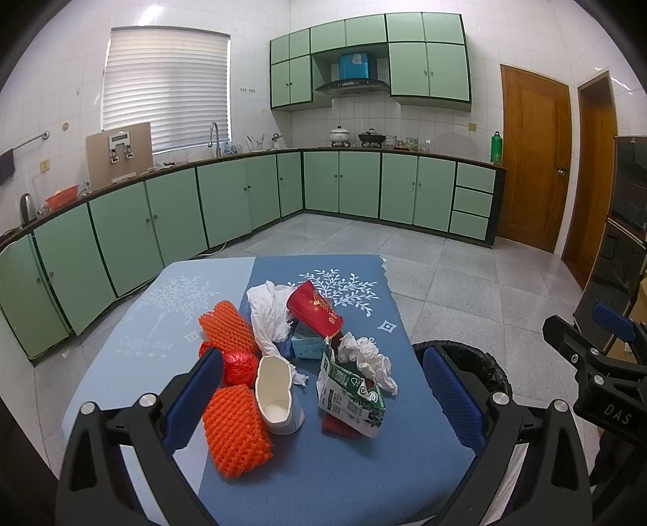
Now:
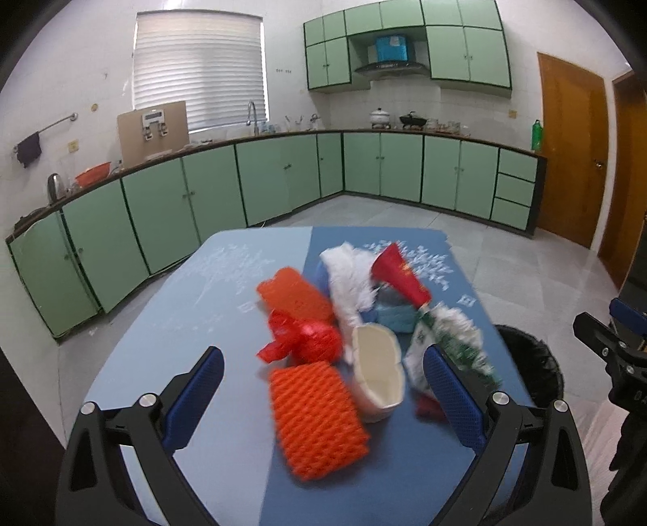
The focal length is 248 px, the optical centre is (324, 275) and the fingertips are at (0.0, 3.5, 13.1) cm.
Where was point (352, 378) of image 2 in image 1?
[256, 399]
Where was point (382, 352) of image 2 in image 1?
[280, 379]
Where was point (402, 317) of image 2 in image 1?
[314, 346]
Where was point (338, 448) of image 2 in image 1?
[245, 452]
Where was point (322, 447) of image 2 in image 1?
[234, 451]
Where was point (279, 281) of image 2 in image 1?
[217, 314]
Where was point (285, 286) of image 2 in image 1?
[221, 318]
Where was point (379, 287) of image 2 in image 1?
[294, 320]
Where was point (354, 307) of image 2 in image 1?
[271, 339]
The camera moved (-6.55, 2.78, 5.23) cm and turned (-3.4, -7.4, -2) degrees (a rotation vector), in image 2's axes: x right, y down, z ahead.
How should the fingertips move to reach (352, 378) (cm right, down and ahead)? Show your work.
Same point in image 1: (256, 399)
Lens distortion: too large to triangulate
Depth ~ 18.3 cm
Right of the camera ~ 2.3 cm
Down from the camera ~ 8.2 cm
From the fingertips = (right, down, depth) - fingertips = (2.3, 8.2, 18.3) - (0.0, 3.5, 13.1) = (2.3, 4.7, 5.2) cm
Would closing now pinch that exact spot? no
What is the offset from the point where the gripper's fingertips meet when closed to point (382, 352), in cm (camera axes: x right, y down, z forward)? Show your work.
Same point in image 1: (280, 379)
Lens distortion: too large to triangulate
Depth ~ 19.5 cm
Right of the camera ~ 4.8 cm
Down from the camera ~ 6.4 cm
From the fingertips = (right, down, depth) - fingertips = (4.8, 6.4, 19.5) - (0.0, 3.5, 13.1) = (4.8, 2.9, 6.4) cm
Would closing now pinch that exact spot? no
